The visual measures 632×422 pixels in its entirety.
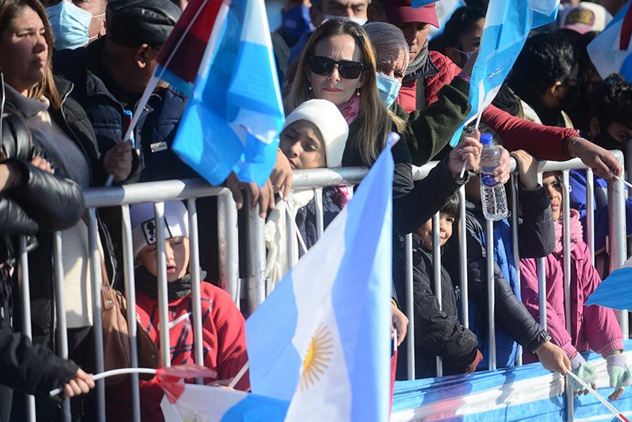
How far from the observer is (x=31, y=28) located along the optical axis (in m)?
8.95

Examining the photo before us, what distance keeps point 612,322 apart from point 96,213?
3.78 m

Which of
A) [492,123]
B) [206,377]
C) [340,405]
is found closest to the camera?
[340,405]

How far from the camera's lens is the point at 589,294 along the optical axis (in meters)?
11.1

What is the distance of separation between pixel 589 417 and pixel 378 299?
4095 millimetres

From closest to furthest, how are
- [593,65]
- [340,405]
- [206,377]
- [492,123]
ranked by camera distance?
1. [340,405]
2. [206,377]
3. [492,123]
4. [593,65]

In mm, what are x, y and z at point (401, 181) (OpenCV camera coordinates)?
(333, -115, 9849)

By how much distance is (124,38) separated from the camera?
9.62 meters

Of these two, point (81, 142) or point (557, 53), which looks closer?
point (81, 142)

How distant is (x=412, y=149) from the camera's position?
34.2 ft

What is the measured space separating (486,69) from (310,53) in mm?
954

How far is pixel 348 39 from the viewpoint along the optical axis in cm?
1055

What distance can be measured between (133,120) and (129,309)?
70 centimetres

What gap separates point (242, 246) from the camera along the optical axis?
928 cm

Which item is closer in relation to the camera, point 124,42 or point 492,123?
point 124,42

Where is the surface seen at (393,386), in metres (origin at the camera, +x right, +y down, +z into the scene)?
(0.30, 0.68, 9.74)

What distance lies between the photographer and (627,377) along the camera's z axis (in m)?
11.4

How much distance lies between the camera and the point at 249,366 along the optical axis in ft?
25.5

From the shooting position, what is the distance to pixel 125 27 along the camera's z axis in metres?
9.62

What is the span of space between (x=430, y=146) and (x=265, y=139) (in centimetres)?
240

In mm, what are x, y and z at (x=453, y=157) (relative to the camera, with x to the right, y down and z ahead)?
(526, -204, 9629)

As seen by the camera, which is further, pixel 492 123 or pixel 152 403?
pixel 492 123

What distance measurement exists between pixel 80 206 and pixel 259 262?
4.64ft
